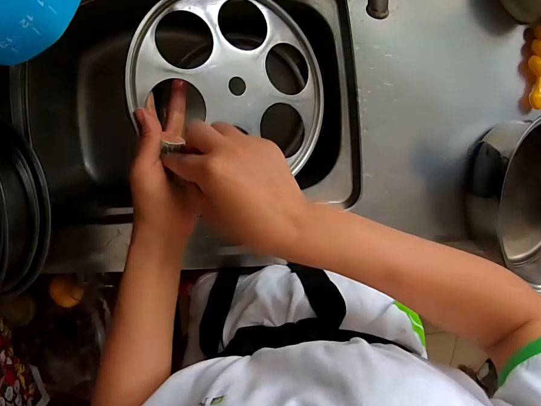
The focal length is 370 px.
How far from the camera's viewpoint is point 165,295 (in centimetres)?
33.4

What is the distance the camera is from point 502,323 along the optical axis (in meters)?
0.241

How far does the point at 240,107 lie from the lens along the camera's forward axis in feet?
1.300

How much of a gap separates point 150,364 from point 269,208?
19.2 cm

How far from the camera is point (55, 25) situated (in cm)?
10.5

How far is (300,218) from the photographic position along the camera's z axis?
27.8cm

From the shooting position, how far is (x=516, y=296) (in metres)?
0.242

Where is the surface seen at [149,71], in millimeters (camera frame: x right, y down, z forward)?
(-112, -129, 331)

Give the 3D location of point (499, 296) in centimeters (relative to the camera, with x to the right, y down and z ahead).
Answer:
(18.0, 6.5, 24.3)

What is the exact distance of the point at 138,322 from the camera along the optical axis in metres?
0.319

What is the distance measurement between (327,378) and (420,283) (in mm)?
105

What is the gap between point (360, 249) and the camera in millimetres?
270

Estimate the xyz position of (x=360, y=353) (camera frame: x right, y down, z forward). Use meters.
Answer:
(0.060, 0.094, 0.219)

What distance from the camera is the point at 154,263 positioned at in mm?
324
